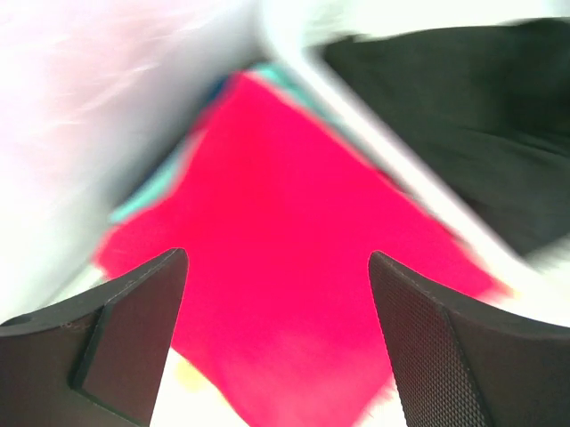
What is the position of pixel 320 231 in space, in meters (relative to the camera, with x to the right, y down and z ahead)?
(0.032, 0.011, 0.262)

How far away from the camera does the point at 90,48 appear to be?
0.167 m

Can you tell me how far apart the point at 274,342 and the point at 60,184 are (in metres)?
0.188

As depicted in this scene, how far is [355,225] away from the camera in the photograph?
257 mm

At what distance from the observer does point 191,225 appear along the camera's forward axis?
26.4 centimetres

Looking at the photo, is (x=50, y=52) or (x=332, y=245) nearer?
(x=50, y=52)

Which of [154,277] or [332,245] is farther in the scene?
[332,245]

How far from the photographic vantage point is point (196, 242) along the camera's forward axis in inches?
10.43

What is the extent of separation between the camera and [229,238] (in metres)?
0.266

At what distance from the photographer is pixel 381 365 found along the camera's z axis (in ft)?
0.841

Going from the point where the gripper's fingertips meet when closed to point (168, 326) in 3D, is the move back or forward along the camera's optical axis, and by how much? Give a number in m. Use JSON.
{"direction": "back", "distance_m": 0.020}

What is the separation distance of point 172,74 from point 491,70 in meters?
0.272

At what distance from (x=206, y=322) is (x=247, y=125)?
151 mm

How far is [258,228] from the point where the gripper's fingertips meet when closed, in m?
0.116

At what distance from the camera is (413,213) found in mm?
247

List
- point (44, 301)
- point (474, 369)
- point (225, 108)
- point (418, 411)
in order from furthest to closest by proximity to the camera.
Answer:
1. point (44, 301)
2. point (225, 108)
3. point (418, 411)
4. point (474, 369)

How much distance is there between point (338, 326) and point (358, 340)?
0.057 feet

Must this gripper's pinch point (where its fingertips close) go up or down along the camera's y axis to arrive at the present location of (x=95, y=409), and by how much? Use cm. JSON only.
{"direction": "down", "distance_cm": 2.7}

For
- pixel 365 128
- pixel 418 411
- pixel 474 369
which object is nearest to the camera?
pixel 474 369

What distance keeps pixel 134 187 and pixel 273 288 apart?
0.163m

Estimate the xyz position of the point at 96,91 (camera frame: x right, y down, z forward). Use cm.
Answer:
(-10.0, -7.0, 19.1)

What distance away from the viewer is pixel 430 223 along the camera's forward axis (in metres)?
0.243

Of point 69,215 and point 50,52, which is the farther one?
point 69,215

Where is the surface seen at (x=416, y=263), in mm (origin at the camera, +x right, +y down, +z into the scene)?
(97, 33, 245)

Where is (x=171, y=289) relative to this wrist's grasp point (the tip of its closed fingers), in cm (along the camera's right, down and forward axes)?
(-3.9, 1.0, -1.8)

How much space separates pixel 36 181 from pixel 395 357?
0.220 m

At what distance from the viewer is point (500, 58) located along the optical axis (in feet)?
0.997
